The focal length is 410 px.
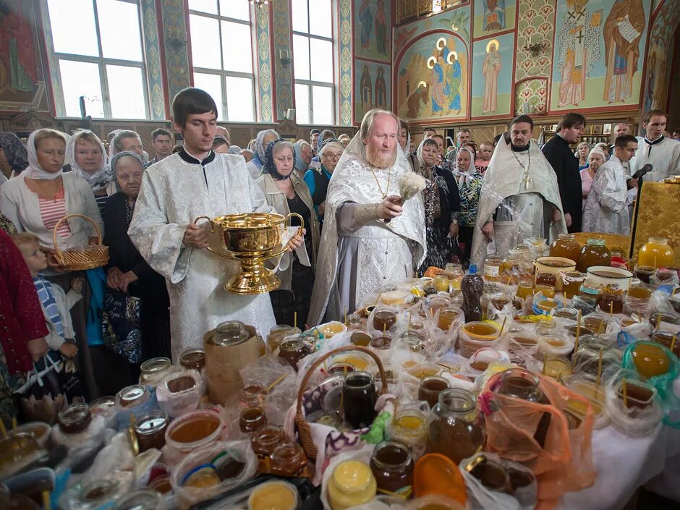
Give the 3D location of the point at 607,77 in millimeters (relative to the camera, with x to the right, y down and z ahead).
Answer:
(6914, -4585, 10586)

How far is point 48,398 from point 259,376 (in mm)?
652

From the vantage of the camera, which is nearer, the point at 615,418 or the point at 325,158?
the point at 615,418

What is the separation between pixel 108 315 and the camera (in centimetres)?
283

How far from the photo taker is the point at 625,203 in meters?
5.29

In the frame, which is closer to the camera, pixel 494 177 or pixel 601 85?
pixel 494 177

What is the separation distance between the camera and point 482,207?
13.9ft

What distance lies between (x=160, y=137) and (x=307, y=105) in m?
9.69

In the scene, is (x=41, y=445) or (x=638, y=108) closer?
(x=41, y=445)

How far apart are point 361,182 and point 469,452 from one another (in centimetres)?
228

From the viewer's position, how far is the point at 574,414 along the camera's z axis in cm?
114

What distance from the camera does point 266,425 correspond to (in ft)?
3.94

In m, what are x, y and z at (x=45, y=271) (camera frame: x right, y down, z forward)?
(-1.88, 0.11, 2.62)

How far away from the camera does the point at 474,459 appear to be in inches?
39.8

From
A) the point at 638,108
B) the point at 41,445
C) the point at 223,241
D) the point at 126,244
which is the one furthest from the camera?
the point at 638,108

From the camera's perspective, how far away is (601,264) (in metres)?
2.51

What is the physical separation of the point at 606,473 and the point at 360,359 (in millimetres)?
795

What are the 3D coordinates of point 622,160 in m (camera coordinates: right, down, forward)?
(3.90, -1.30, 5.65)

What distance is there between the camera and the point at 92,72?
408 inches

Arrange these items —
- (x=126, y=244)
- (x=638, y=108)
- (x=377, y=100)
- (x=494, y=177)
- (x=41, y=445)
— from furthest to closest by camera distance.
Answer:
(x=377, y=100) > (x=638, y=108) > (x=494, y=177) > (x=126, y=244) > (x=41, y=445)

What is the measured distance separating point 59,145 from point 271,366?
2.40m

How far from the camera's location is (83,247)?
2600 millimetres

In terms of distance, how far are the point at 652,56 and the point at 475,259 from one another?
32.2ft
